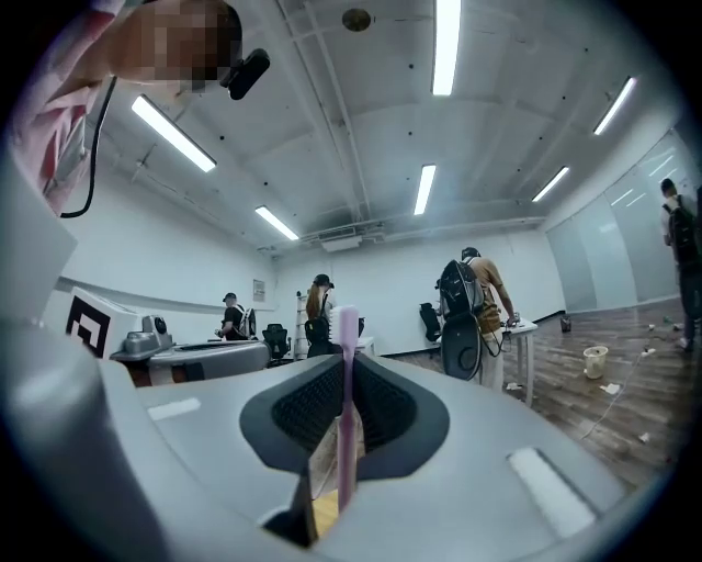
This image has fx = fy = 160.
greater camera distance (pixel (297, 315), pixel (364, 144)) = Pixel (297, 315).
pixel (392, 159) z-depth = 249 cm.
pixel (265, 173)-pixel (241, 265) closer to camera = Pixel (265, 173).
pixel (346, 289)/pixel (313, 201) closer to camera = Pixel (313, 201).
